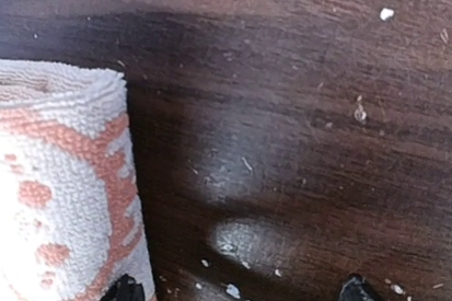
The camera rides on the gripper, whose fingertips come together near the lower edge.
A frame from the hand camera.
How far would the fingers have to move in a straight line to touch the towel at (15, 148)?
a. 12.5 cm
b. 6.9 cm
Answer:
b
